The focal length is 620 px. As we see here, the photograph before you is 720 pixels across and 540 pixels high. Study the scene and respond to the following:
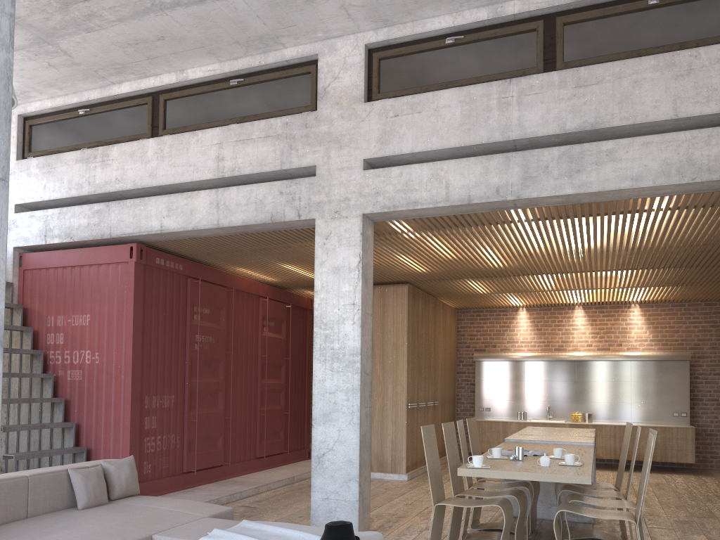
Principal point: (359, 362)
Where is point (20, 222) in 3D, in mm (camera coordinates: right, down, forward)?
(-4380, -1808, 7944)

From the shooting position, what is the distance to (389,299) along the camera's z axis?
1021 cm

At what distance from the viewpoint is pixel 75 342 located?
25.2ft

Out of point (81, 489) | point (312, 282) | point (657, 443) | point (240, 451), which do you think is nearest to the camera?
point (81, 489)

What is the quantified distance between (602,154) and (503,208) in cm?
98

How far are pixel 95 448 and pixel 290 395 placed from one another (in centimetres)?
416

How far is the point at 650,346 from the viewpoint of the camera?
12370 millimetres

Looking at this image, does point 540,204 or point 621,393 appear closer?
point 540,204

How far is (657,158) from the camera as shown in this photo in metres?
5.24

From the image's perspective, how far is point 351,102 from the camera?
630 centimetres

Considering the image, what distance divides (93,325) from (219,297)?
1919mm

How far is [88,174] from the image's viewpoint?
7.55m

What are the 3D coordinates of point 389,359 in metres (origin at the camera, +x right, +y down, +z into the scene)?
(0.48, -0.05, 10.17)

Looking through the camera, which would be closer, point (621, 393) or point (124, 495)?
point (124, 495)

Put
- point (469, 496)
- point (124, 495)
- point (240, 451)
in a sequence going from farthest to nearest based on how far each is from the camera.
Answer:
point (240, 451) > point (469, 496) > point (124, 495)

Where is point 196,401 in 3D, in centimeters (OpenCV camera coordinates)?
(-226, 53, 852)

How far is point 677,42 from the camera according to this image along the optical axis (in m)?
5.32

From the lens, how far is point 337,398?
20.4 feet

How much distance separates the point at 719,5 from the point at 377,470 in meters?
7.43

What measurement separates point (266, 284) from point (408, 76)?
520 centimetres

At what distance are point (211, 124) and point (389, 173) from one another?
2.33 meters

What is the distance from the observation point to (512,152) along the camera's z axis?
18.7 ft

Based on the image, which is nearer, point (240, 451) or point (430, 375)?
point (240, 451)
